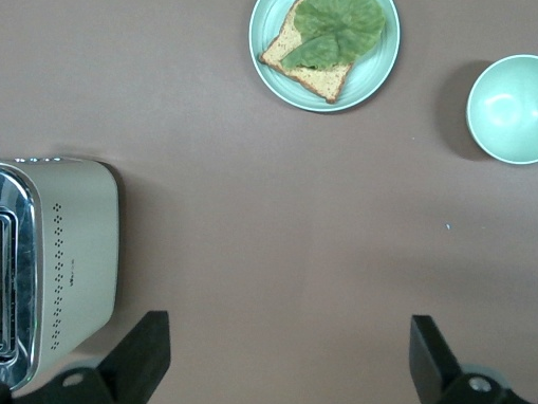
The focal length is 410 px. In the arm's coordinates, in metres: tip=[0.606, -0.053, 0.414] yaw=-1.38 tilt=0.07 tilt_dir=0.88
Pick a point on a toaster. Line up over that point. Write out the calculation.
Toaster: at (45, 212)
Where the gripper would land: (322, 215)
Offset right in the image ≈ -0.287 m
Offset up in the image ≈ 0.027 m
Image right, in the arm's axes = (cos(yaw), sin(yaw)) = (cos(-1.38), sin(-1.38)) = (0.190, -0.982)
Image up, in the arm's axes = (-sin(yaw), cos(yaw)) = (0.982, 0.190)
Move = offset right × image right + offset up × image up = -0.287 × (0.190, -0.982) + 0.027 × (0.982, 0.190) = (-0.028, 0.287) m
Target = tip + move = (0.606, -0.053) + (-0.028, 0.287) = (0.578, 0.234) m
Distance to move = √((-0.028)² + 0.287²) = 0.288 m
Lined up before the move (within 0.02 m)? 0.288 ≥ 0.02, so no
